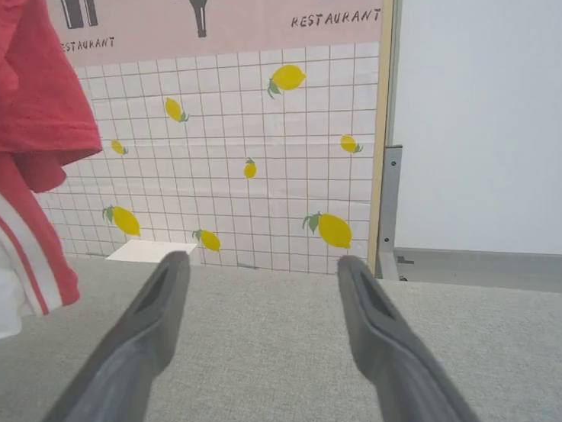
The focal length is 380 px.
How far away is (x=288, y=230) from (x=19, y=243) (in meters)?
0.775

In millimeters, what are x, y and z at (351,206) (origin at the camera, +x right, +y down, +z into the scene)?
(162, -10, 890)

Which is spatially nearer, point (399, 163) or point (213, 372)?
point (213, 372)

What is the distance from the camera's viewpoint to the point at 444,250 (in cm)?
107.7

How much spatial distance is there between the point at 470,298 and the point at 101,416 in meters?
0.399

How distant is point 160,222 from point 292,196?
38.2cm

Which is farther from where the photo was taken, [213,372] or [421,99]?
[421,99]

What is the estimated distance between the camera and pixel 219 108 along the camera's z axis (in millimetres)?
870

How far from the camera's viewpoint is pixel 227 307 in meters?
0.369

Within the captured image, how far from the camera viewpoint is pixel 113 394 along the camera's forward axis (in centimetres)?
6.3

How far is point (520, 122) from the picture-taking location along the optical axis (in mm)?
927

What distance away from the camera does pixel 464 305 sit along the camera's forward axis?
0.376 metres

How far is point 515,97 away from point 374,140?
36.6 centimetres

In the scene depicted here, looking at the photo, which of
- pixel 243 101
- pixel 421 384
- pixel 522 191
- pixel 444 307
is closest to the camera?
pixel 421 384

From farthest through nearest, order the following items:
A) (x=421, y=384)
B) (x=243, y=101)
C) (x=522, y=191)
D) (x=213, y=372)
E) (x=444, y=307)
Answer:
1. (x=522, y=191)
2. (x=243, y=101)
3. (x=444, y=307)
4. (x=213, y=372)
5. (x=421, y=384)

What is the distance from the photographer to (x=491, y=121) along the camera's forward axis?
0.939m

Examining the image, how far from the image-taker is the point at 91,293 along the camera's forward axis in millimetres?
399

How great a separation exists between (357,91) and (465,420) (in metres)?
0.801

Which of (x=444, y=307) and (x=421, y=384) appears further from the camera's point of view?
(x=444, y=307)

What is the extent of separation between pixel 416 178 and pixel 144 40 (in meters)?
0.750

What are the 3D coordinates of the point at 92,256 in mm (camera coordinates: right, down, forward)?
(-585, 140, 1120)

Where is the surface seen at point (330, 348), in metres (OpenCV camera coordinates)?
(0.041, 0.114, 0.311)

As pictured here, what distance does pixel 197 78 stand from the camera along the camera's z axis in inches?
33.64
